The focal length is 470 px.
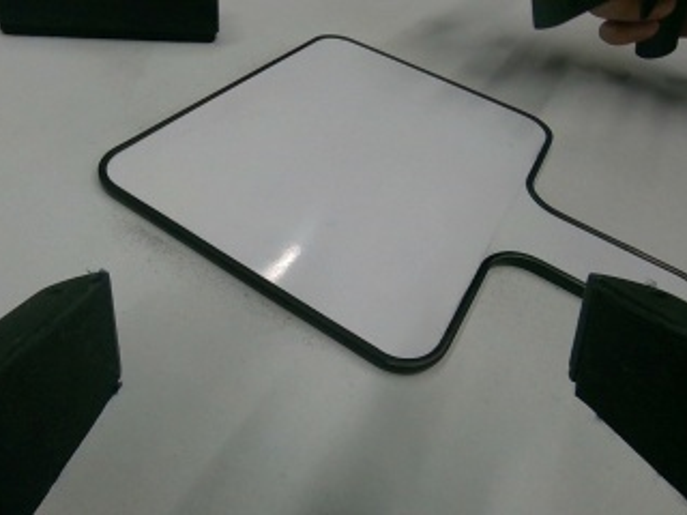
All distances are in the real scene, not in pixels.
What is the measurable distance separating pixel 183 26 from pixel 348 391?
0.799 ft

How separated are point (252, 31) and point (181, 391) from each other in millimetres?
257

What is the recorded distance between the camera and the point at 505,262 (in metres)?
0.20

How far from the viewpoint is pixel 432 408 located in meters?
0.15

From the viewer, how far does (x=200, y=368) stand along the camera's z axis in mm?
146

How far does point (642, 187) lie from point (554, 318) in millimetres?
126

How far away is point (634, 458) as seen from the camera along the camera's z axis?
158mm

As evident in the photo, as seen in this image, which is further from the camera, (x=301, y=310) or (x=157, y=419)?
(x=301, y=310)

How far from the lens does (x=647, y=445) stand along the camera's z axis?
7.9 centimetres

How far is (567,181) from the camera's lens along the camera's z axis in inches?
10.10

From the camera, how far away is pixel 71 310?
0.07 metres

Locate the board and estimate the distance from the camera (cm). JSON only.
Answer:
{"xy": [331, 181], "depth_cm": 21.3}

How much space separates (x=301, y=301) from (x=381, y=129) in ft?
0.40

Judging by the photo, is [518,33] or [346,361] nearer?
[346,361]

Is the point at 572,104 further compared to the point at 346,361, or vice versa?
the point at 572,104

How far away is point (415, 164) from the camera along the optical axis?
235mm

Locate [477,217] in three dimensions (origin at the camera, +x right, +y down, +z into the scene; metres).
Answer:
(0.060, -0.018, 0.218)

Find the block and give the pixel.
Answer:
(106, 16)

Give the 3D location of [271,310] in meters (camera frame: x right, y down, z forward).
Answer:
(-0.026, 0.019, 0.165)
